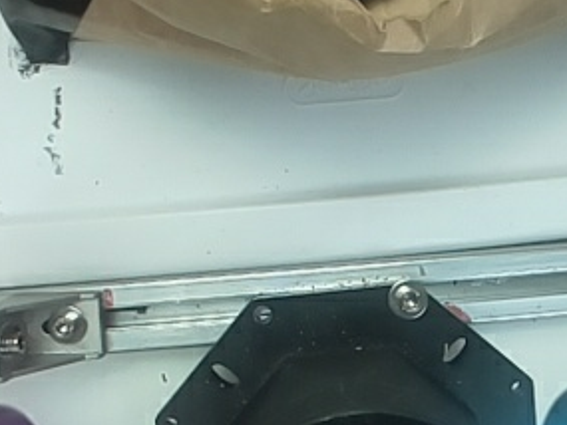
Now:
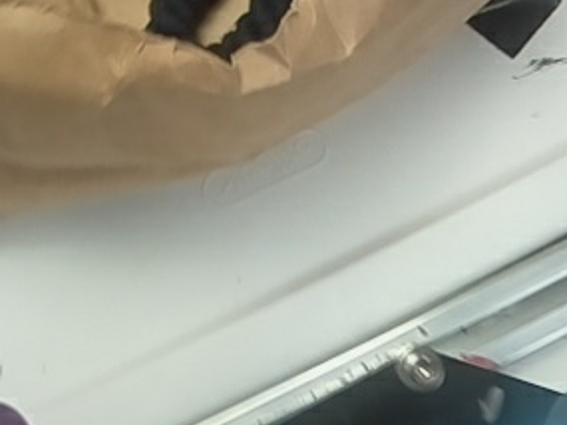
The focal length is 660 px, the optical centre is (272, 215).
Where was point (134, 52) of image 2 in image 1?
out of view
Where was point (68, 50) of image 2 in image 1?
out of view
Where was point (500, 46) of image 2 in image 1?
out of view
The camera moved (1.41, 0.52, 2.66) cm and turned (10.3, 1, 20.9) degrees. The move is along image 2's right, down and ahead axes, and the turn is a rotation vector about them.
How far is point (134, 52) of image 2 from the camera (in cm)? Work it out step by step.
Match in image 1: out of view, so can't triangulate
Depth ≈ 10.7 cm
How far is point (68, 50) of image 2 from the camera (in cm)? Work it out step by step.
Match in image 1: out of view, so can't triangulate
Depth ≈ 11.0 cm
